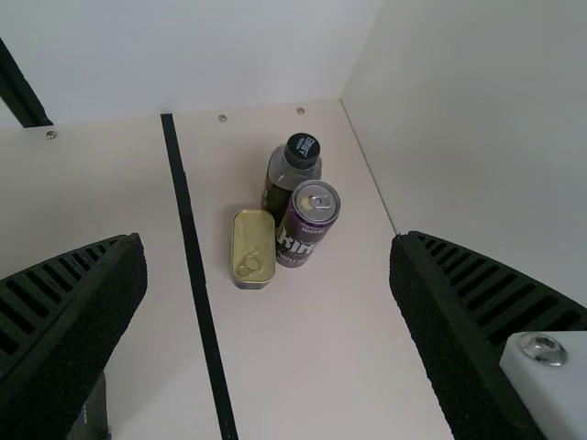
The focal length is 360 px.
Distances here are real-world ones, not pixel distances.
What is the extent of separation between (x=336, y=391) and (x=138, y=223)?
1.148ft

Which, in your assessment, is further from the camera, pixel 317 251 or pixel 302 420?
pixel 317 251

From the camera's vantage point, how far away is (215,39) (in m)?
0.490

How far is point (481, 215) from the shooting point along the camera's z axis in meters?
0.415

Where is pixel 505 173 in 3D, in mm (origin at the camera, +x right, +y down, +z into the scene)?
(222, -48, 375)

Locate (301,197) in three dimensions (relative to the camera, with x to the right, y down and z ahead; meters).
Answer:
(0.008, -0.024, 0.396)

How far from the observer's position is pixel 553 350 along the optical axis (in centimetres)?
6.0

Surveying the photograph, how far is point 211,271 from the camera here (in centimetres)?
49.4

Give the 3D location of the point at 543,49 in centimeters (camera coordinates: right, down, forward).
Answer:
(22.0, -15.0, 31.4)

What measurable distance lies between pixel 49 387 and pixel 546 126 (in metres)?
0.396

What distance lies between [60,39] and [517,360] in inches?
21.35

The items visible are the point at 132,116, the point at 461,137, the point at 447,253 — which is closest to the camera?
the point at 447,253

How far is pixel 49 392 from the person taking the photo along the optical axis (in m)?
0.063

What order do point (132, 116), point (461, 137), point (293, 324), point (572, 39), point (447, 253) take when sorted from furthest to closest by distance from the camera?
point (132, 116) → point (293, 324) → point (461, 137) → point (572, 39) → point (447, 253)

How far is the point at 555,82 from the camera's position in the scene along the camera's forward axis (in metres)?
0.311

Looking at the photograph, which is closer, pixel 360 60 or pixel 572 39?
pixel 572 39

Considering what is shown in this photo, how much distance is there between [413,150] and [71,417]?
50.6cm

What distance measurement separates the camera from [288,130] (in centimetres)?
62.4

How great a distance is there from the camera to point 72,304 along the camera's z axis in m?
0.074

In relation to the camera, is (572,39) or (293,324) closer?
(572,39)

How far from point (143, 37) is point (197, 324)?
0.373 meters

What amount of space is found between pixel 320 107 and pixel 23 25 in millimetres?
438

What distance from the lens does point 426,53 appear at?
17.68 inches
